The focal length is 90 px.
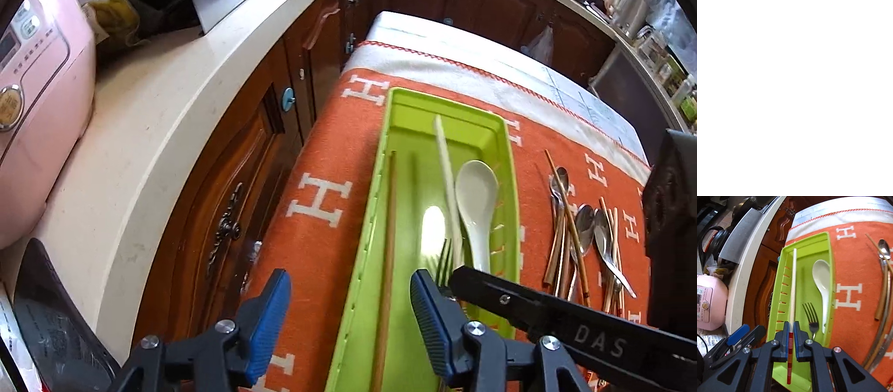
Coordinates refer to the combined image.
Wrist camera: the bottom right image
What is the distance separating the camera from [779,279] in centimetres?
19.5

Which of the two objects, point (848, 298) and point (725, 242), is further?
point (725, 242)

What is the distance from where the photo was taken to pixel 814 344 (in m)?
0.073

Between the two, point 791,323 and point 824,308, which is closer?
point 791,323

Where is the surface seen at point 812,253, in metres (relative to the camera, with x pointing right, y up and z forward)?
(0.041, 0.094, 0.197)

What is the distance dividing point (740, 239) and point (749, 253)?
0.359 feet

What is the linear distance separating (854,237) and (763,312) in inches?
14.47

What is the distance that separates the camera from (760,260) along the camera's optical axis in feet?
1.046

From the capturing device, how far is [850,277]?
0.454 ft

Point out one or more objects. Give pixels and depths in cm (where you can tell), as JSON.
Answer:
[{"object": "fork", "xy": [811, 314], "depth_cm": 16.7}, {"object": "white spoon", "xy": [821, 277], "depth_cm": 15.8}, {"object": "green tray", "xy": [831, 259], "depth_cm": 11.9}, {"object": "pink rice cooker", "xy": [704, 301]}]

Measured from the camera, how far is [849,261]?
5.65 inches

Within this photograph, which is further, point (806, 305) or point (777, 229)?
point (777, 229)

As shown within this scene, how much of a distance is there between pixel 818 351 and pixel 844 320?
0.292ft

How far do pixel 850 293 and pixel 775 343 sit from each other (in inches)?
5.24

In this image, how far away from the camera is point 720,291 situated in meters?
0.271

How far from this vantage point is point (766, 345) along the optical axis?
70 mm

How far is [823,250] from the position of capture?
17.9cm

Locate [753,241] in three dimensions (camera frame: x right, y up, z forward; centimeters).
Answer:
(-14.6, 19.2, 27.0)
